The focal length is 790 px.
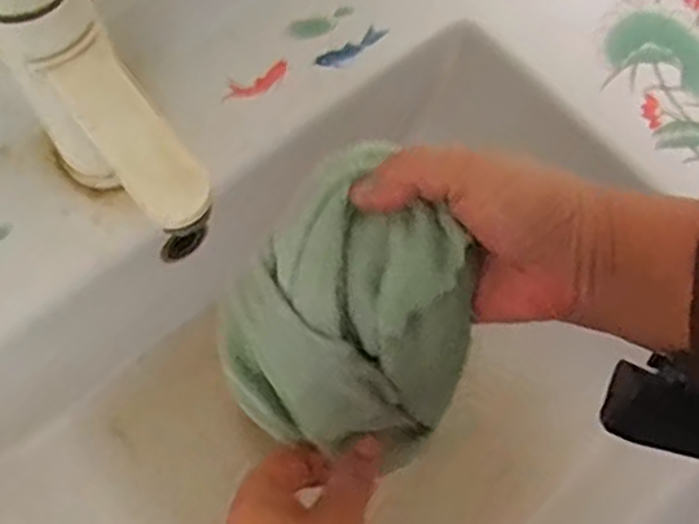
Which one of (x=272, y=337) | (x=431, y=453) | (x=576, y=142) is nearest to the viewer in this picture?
(x=272, y=337)

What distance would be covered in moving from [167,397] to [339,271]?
25.1 cm

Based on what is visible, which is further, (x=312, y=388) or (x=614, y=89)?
(x=614, y=89)

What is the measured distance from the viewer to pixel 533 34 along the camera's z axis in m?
0.503

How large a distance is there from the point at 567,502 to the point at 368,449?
7.23 inches

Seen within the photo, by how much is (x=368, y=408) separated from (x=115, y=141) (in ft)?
0.543

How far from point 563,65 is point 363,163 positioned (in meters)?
0.228

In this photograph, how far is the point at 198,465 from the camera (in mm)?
540

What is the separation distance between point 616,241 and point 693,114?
21.2 centimetres

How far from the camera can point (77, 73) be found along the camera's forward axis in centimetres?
33.6

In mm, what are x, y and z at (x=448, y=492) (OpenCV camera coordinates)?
(66, 152, 527)

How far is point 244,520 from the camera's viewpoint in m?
0.366

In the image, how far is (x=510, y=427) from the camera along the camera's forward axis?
1.713ft

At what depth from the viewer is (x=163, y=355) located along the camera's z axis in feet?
1.768

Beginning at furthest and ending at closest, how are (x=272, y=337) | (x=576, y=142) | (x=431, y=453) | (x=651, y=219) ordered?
1. (x=431, y=453)
2. (x=576, y=142)
3. (x=272, y=337)
4. (x=651, y=219)

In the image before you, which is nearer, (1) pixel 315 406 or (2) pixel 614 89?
(1) pixel 315 406

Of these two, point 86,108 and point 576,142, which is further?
point 576,142

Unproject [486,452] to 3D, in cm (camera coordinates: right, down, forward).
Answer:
(9.1, 12.6, 52.6)

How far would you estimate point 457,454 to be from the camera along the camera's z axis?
0.528m

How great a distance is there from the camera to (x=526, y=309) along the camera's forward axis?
0.339 m

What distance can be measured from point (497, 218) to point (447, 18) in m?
0.234

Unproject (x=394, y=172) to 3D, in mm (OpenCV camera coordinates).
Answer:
(18, -36, 321)

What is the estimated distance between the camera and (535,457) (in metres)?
0.518
